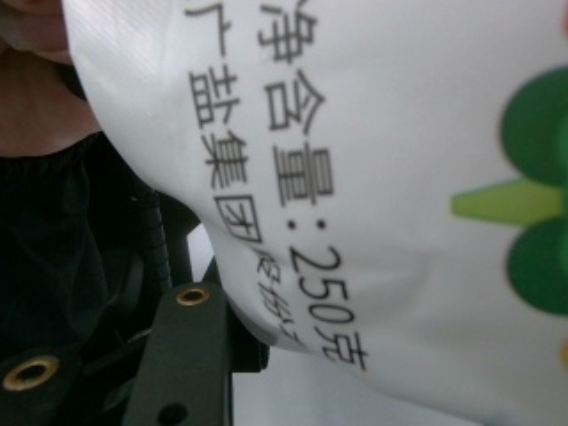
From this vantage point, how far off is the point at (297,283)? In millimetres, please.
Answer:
About 62 mm.
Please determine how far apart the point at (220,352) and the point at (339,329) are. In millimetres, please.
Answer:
About 23 mm.
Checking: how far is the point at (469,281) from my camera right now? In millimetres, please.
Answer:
About 49 mm.
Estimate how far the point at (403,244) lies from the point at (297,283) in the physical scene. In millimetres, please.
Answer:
About 19 mm.
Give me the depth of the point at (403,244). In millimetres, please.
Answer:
About 51 mm.
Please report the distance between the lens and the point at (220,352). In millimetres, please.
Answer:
About 70 mm.
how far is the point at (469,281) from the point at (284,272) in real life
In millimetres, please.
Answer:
About 27 mm.
